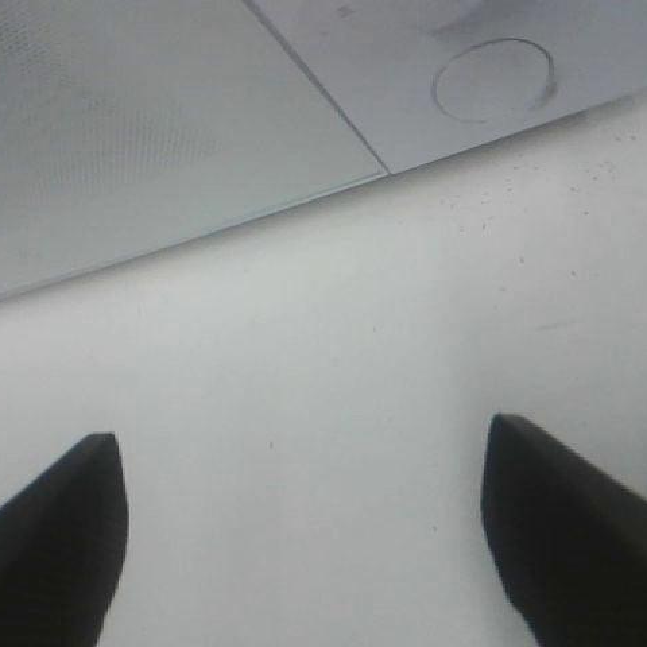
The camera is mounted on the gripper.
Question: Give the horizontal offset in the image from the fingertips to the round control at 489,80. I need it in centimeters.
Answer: 6.2 cm to the right, more or less.

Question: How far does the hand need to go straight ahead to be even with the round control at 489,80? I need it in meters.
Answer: The round control at 489,80: 0.108 m.

